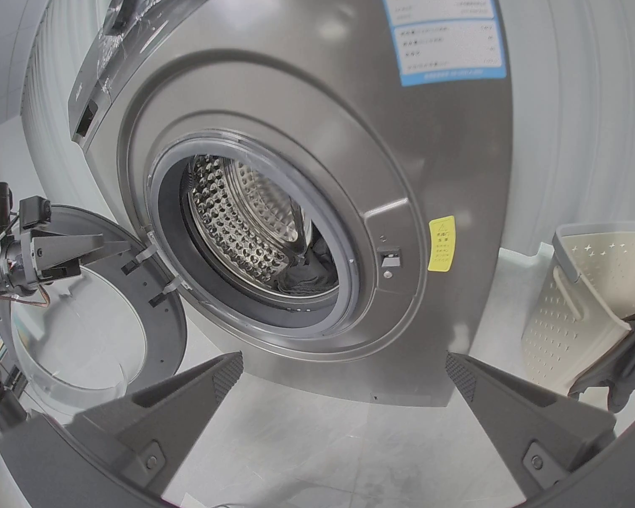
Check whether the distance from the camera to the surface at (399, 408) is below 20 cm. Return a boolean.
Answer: false
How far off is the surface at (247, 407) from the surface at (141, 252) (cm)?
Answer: That's roughly 51.1 cm.
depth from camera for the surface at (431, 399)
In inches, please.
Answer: Somewhere near 14.6 in.
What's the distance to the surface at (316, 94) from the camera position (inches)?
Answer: Roughly 5.0 in from the viewpoint.
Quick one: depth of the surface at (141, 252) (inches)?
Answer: Somewhere near 12.7 in.
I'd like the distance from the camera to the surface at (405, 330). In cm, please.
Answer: It's 24.7 cm away.
